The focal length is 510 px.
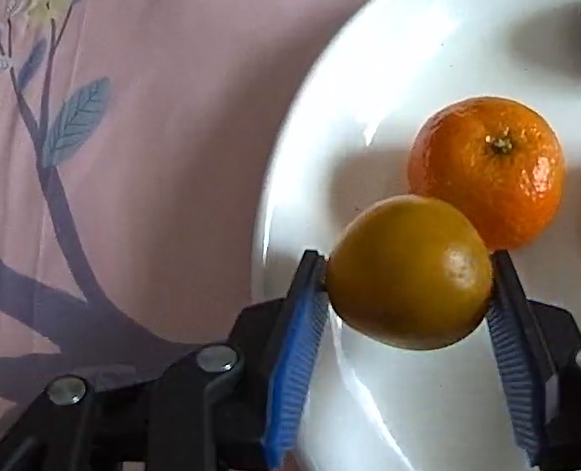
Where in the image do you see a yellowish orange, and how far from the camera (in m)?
[410,273], 0.100 m

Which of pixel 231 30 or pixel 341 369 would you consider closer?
pixel 341 369

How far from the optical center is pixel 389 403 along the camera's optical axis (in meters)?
0.139

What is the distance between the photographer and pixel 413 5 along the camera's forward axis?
0.153 meters

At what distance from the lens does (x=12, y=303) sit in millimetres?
189

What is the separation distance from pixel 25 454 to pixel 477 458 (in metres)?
0.119

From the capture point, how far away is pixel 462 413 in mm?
140

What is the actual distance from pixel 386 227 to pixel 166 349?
0.099 m

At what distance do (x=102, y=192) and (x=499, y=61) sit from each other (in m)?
0.157

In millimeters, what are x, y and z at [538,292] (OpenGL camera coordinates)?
(75, -20, -144)

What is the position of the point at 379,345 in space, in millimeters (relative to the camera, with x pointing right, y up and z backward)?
(25, -32, -146)

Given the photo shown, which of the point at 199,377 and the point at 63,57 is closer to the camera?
the point at 199,377

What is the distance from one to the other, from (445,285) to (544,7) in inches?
4.99

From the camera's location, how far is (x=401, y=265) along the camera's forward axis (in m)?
0.101

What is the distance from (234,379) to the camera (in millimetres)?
84

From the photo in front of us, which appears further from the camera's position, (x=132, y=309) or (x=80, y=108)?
(x=80, y=108)

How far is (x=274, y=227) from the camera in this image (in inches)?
5.40

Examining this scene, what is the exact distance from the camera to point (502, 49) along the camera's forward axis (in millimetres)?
162
